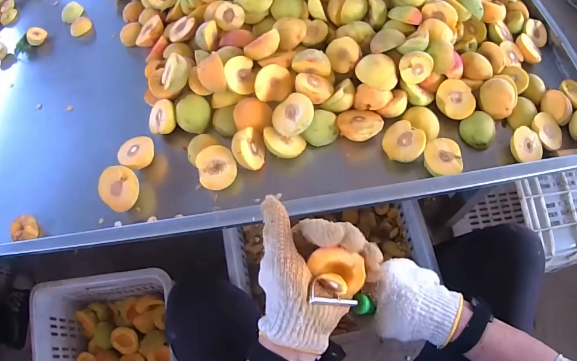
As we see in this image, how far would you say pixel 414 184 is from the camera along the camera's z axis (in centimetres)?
46.9

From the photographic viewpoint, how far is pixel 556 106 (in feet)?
1.69

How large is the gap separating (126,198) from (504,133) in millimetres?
636

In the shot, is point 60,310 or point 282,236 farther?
point 60,310

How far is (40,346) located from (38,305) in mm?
90

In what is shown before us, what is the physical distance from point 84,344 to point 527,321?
934 millimetres

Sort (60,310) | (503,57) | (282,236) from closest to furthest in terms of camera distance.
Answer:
1. (282,236)
2. (503,57)
3. (60,310)

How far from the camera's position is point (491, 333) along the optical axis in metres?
0.32

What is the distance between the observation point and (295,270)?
31.6cm

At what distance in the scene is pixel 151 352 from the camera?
0.71 metres

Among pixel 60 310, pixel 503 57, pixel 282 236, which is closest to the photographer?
pixel 282 236

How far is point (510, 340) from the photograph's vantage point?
304 mm

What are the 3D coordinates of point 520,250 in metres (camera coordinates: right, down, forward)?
(0.316, 0.091, 0.421)

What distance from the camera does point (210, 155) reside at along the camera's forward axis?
528mm

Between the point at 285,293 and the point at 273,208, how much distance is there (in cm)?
8.0

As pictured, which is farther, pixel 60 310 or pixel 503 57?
pixel 60 310

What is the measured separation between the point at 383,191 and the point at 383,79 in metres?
0.17

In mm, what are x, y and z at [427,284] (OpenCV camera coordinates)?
(146, 108, 354)

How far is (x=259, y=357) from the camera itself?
1.027 feet

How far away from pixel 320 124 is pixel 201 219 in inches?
8.64

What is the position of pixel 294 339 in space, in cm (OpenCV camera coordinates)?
(0.6, 13.9, 30.2)

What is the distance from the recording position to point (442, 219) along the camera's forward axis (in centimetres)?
88.1
